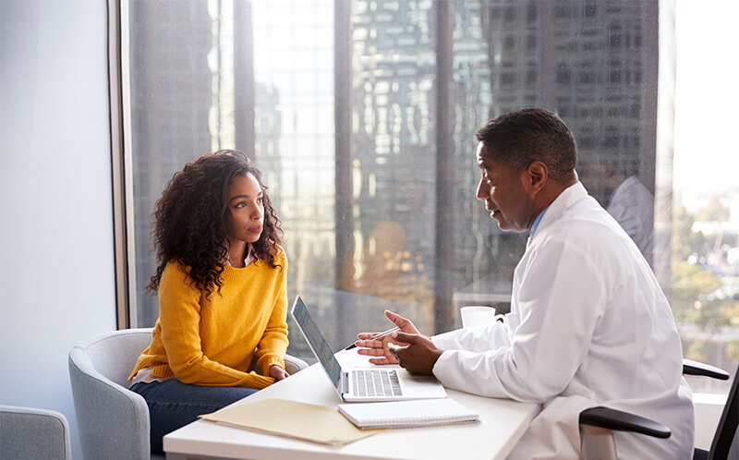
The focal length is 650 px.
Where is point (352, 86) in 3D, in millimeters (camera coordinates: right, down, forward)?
(-80, -669, 3020)

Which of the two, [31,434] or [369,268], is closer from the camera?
[31,434]

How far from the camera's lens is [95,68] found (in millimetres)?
3119

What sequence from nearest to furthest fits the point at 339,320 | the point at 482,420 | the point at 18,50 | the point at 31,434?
the point at 482,420
the point at 31,434
the point at 18,50
the point at 339,320

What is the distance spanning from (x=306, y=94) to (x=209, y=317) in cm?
137

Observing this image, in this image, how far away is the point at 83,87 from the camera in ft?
9.93

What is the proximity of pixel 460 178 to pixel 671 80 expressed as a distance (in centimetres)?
93

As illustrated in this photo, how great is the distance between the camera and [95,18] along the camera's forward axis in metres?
3.10

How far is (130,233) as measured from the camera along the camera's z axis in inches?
129

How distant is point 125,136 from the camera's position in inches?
128

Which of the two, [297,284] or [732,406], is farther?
[297,284]

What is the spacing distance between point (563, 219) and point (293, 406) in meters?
0.80

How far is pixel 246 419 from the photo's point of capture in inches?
52.4

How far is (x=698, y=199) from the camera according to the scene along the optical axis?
103 inches

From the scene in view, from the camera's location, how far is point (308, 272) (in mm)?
3129

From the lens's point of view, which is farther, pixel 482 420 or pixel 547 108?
pixel 547 108

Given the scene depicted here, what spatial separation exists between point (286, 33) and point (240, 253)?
1.32 metres

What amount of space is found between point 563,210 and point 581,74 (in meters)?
1.25

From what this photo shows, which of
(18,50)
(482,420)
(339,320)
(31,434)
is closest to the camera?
(482,420)

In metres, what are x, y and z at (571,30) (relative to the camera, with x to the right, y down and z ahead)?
(0.85, -0.84, 2.71)

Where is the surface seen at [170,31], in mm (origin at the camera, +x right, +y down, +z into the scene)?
(-996, -991, 3242)

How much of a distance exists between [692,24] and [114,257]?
2824 millimetres

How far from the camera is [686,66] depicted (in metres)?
2.60
